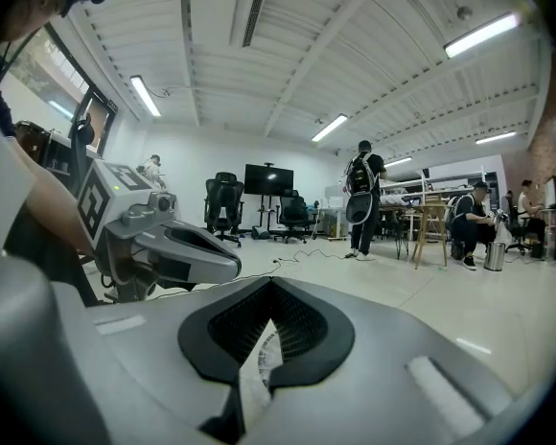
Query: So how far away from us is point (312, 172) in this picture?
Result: 420.3 cm
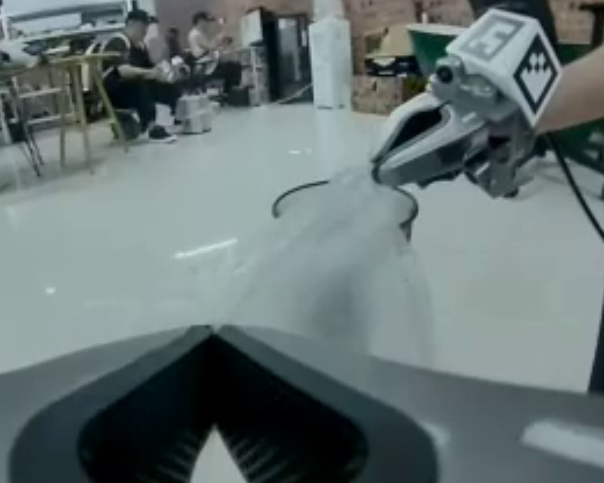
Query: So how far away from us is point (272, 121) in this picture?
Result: 289.8 cm
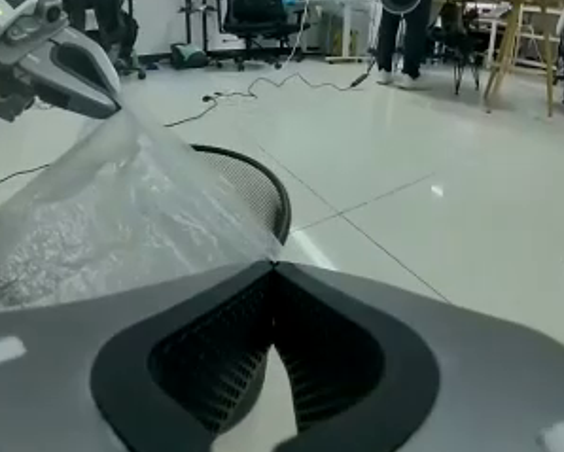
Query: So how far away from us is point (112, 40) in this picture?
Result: 152.5 cm
